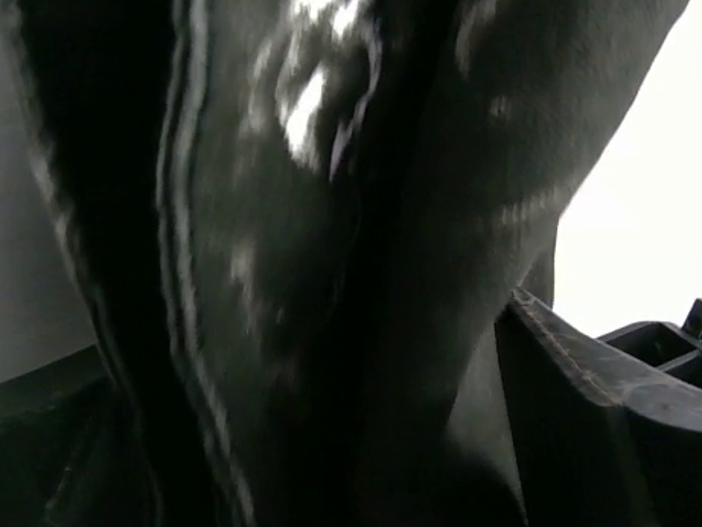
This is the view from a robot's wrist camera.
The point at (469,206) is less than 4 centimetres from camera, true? no
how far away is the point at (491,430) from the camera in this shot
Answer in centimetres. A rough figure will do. around 13 centimetres
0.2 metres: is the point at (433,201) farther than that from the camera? no
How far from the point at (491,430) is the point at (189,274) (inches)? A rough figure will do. around 3 inches
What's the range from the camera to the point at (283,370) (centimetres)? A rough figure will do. around 11 centimetres
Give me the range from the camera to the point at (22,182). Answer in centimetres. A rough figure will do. around 9 centimetres
